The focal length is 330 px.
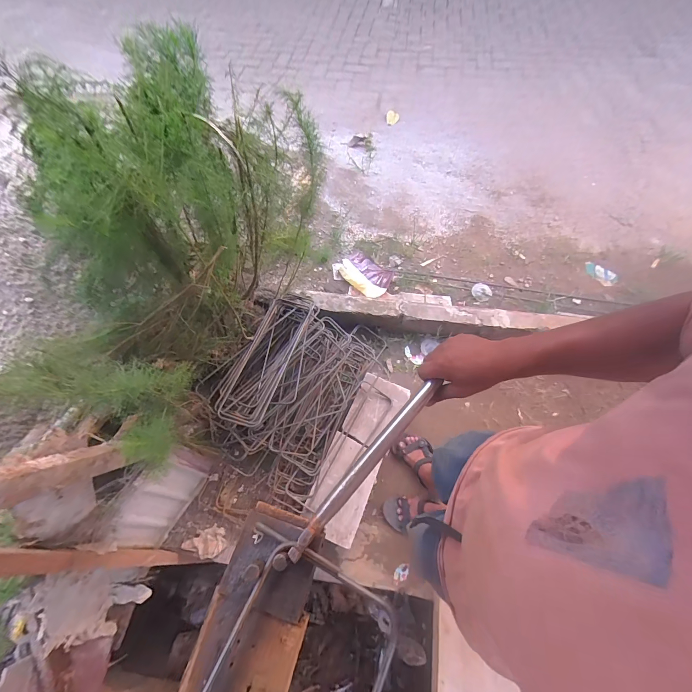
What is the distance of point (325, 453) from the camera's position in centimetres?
119.8

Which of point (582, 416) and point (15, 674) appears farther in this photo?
point (582, 416)

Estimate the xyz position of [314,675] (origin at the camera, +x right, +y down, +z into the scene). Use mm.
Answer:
(-133, 1385, 1370)

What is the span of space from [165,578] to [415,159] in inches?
85.49

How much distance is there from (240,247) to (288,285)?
357 millimetres

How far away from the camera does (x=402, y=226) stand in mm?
1594

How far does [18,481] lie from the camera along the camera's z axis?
52.7 centimetres

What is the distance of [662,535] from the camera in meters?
0.184

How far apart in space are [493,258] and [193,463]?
4.907 ft

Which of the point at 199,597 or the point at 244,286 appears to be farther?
the point at 199,597

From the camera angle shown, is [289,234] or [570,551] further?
[289,234]

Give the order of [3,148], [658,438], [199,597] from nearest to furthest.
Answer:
[658,438]
[3,148]
[199,597]

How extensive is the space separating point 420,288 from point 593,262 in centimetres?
76.3

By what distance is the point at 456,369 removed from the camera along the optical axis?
43.6 centimetres

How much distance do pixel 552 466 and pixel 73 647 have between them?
1.273 metres

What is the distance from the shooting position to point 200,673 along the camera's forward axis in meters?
0.350

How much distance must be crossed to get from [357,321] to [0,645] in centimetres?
136.1

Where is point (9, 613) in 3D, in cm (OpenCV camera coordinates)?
(-79.4, 63.1, 77.0)

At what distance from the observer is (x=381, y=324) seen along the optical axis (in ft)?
4.589

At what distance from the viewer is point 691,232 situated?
133.1 centimetres

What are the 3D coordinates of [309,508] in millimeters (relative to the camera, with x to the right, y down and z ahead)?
(-125, 557, 1117)

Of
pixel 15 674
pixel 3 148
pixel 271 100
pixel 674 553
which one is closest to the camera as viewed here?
pixel 674 553

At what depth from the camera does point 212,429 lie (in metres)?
1.068
